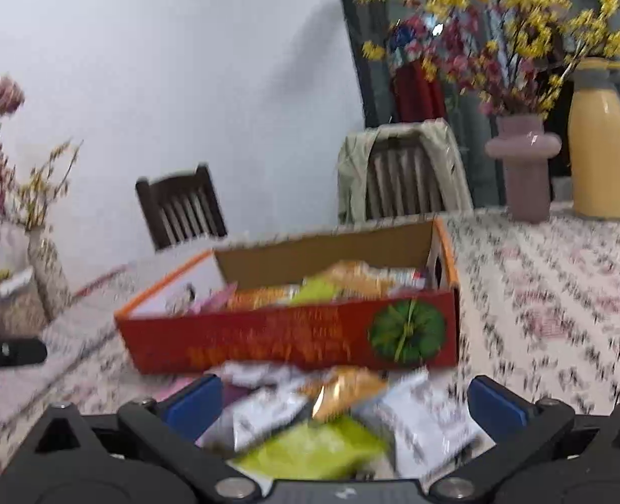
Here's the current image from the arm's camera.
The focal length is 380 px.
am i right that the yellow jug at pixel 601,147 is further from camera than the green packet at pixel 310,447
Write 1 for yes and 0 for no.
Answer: 1
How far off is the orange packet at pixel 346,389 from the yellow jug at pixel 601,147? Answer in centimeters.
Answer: Around 64.3 centimeters.
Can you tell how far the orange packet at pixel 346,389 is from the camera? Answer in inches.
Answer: Around 9.0 inches.
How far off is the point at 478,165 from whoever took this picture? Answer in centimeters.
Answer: Around 208.8 centimeters.
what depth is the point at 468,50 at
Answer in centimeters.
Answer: Around 57.6 centimeters.
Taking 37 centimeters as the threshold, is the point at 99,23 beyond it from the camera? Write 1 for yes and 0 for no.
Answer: 1
